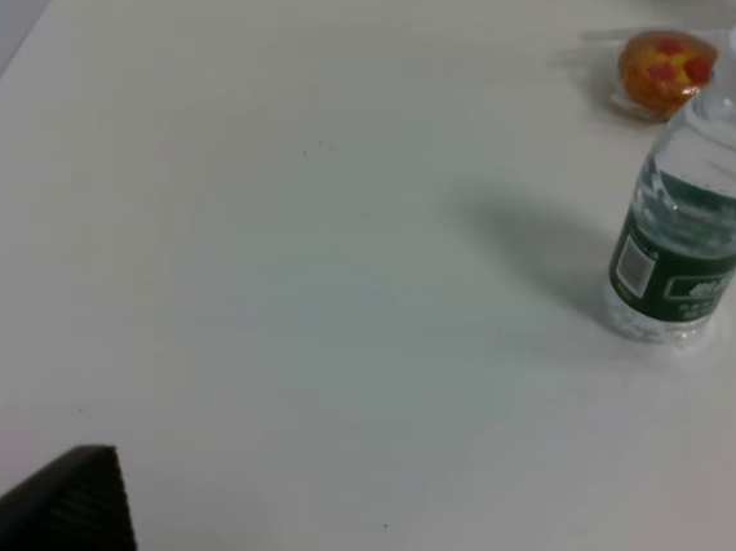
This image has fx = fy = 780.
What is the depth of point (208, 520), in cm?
36.4
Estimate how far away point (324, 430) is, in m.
0.393
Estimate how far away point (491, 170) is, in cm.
50.7
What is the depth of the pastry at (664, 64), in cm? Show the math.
Physical size ≈ 6.2 cm
Endpoints: (629, 100), (693, 36)
Apparent size = sqrt((693 - 629)^2 + (100 - 36)^2) = 91 px
Distance from the camera = focal length * physical size / apparent size = 780 * 6.2 / 91 = 53.1 cm
